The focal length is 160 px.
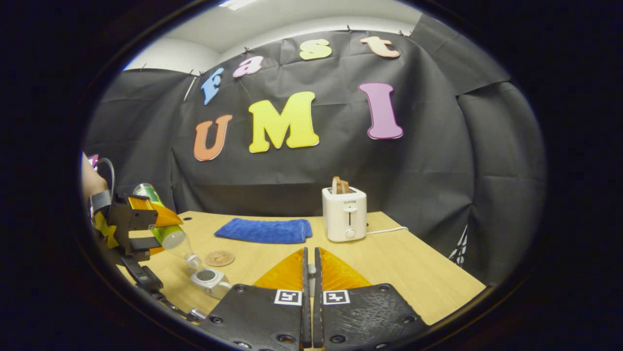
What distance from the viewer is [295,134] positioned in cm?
67.1

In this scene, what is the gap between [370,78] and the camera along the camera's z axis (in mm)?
574

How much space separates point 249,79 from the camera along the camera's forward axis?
73.3 centimetres

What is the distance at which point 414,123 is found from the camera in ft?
1.705

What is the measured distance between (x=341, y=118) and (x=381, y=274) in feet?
2.088

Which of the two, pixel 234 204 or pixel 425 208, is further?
pixel 234 204

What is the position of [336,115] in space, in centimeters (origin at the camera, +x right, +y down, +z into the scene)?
(10.0, -31.3, 62.1)

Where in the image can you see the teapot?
[210, 281]

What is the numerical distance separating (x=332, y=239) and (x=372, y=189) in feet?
1.015

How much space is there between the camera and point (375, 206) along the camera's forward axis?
0.639 metres

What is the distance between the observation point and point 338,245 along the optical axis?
415mm

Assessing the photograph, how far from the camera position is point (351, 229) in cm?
42.0

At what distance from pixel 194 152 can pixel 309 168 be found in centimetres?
78.1

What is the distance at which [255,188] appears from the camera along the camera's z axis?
27.81 inches

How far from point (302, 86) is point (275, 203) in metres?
0.675

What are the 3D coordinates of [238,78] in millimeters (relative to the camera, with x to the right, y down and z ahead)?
(-508, -777, 755)

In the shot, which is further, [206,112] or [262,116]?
[206,112]
